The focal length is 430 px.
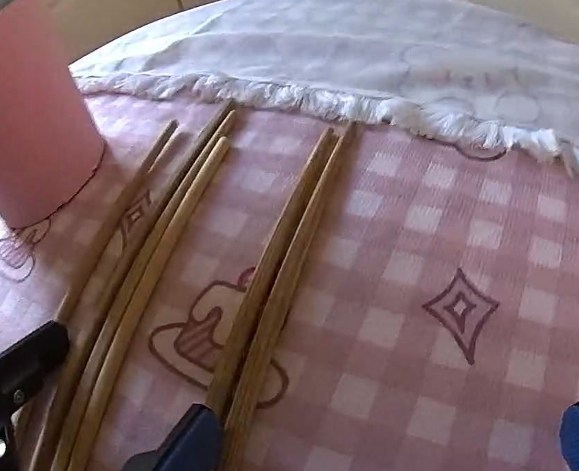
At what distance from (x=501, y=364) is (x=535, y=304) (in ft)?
0.088

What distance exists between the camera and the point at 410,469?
102 mm

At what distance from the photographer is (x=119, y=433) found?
12.6cm

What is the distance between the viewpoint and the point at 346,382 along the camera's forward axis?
123 mm

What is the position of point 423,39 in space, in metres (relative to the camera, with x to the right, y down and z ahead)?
(0.078, -0.128, 0.244)

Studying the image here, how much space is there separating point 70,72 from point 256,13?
17.2 cm

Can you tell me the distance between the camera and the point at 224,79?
242 mm

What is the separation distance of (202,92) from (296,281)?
147 millimetres

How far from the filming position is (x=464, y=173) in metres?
0.168

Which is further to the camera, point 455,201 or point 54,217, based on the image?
point 54,217

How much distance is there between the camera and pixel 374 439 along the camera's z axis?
110mm

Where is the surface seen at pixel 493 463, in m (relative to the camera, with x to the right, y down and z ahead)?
(0.055, 0.064, 0.097)

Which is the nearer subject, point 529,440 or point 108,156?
point 529,440

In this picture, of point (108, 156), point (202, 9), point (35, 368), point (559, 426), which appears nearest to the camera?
point (559, 426)

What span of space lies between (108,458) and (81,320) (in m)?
0.058

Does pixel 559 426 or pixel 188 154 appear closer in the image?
pixel 559 426

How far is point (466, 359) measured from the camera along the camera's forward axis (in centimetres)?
11.9

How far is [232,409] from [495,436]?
8.0 cm

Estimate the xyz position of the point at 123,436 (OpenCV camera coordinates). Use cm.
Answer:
(-5.9, 6.4, 12.5)

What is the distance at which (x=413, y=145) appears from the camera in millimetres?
184

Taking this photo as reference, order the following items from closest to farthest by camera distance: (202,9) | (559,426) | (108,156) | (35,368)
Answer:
(559,426) → (35,368) → (108,156) → (202,9)

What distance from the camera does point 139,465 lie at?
8.3 centimetres

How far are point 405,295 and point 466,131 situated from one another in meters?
0.089
